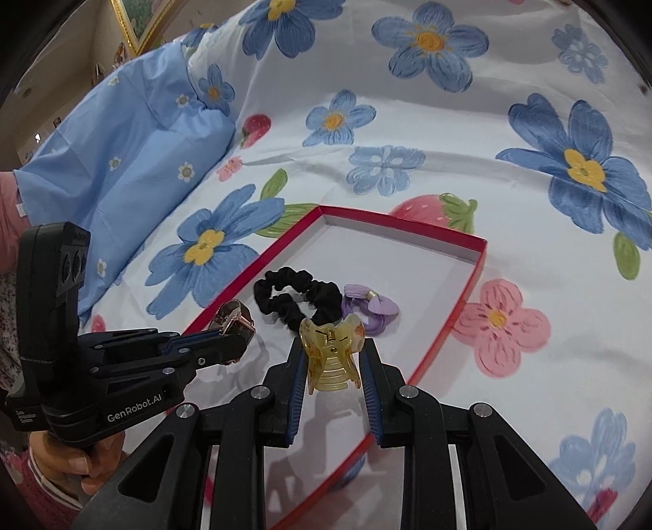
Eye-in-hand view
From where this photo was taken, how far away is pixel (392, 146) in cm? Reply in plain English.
Depth: 31.9 cm.

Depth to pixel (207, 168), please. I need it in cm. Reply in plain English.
It's roughly 54.3 cm from the lens.

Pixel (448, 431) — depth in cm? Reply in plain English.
I'd say 6.0 cm.

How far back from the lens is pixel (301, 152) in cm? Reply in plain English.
The depth is 39.6 cm.

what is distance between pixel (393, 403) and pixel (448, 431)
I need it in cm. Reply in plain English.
Estimated: 2.2 cm.

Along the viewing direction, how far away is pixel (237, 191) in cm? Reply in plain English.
Its depth is about 43.9 cm.

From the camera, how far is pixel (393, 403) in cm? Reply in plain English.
Its depth is about 7.6 cm.

